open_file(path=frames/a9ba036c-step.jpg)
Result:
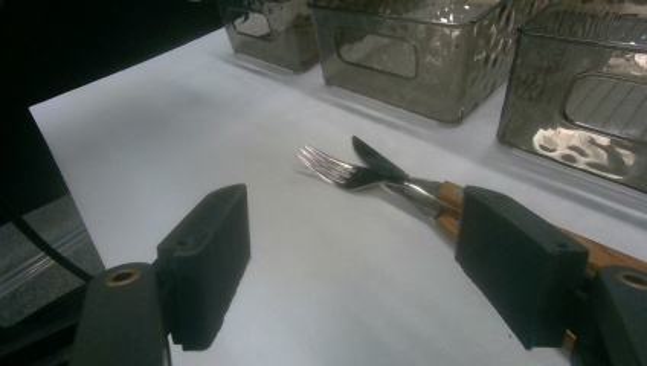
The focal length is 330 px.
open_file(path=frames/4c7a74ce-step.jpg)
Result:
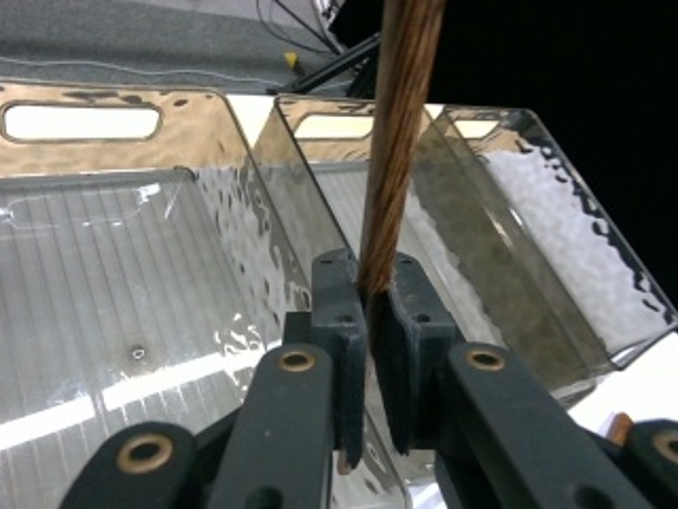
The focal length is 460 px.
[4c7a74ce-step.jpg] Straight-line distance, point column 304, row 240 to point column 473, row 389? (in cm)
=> 24.7 cm.
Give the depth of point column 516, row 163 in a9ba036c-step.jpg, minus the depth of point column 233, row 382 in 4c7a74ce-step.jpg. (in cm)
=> -5.7 cm.
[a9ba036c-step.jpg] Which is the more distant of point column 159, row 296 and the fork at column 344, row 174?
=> The fork at column 344, row 174.
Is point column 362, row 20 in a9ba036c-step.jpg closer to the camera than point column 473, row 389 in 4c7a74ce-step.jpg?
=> Nope.
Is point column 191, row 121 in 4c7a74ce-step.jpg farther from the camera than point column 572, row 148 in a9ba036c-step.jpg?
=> Yep.
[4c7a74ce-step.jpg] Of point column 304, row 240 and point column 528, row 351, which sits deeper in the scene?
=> Point column 528, row 351.
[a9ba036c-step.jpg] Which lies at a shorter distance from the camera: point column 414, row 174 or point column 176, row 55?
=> Point column 414, row 174.
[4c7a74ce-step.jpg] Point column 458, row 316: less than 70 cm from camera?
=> Yep.
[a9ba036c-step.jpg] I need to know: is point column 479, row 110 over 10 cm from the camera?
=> Yep.
